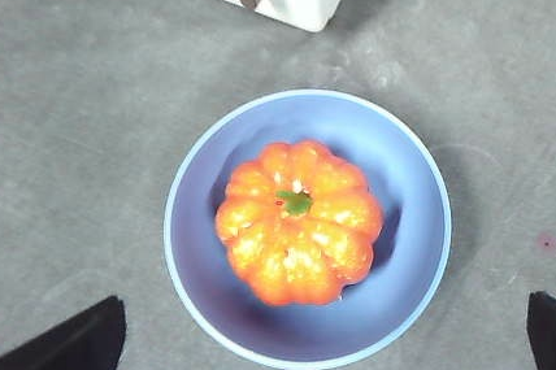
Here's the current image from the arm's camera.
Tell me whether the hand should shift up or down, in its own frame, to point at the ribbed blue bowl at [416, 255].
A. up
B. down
B
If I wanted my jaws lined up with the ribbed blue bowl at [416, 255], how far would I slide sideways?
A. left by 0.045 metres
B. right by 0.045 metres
B
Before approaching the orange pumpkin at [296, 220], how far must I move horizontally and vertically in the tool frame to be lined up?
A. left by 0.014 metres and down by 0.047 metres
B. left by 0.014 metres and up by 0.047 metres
A
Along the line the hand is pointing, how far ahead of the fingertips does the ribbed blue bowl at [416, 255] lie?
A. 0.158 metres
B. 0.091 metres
A
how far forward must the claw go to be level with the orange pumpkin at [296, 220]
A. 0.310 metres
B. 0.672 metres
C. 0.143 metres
C
